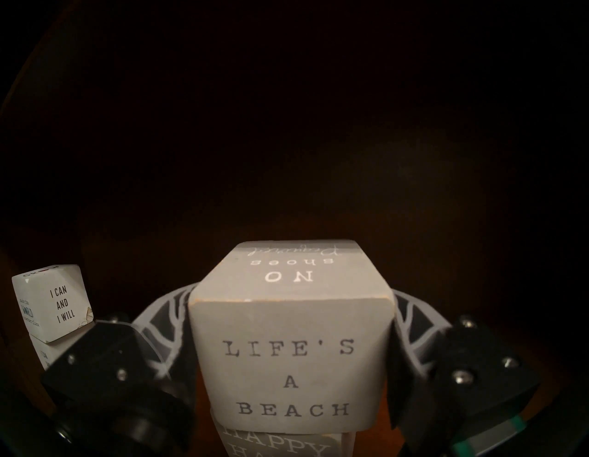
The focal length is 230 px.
The spot at 261,238 and the spot at 289,256 differ in depth, and the closer of them is the spot at 289,256.
The segment joining the spot at 293,210 and the spot at 289,256 has a length of 21.5 cm.
The camera depth at the spot at 293,210 is 32.6 cm.
